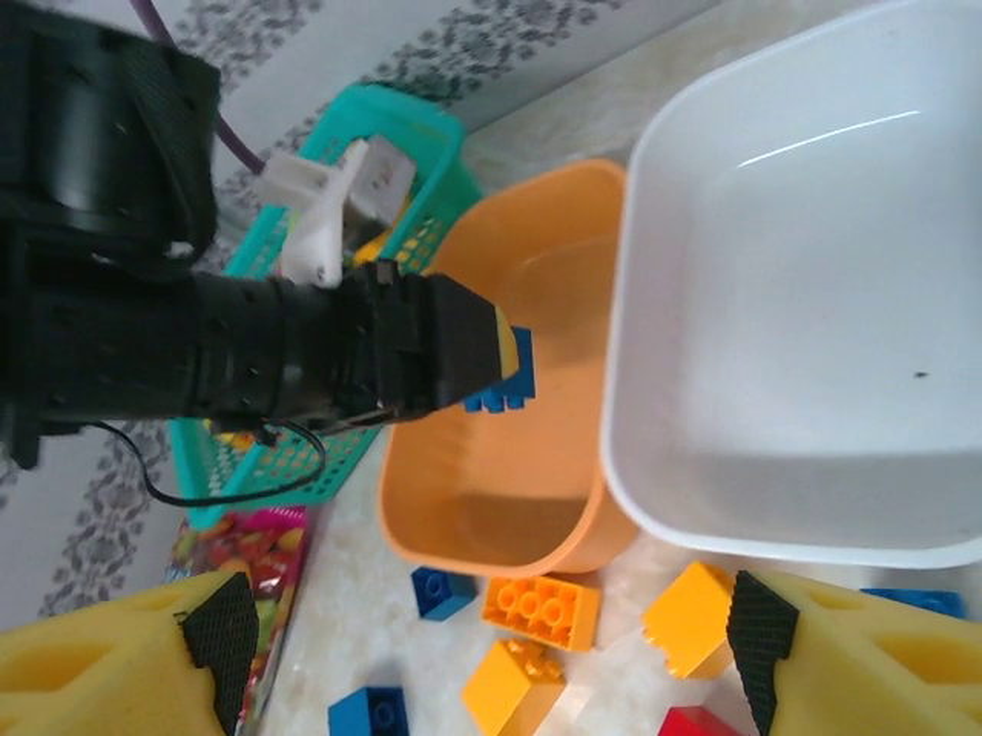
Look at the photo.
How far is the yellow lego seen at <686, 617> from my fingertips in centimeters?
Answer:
19.9 cm
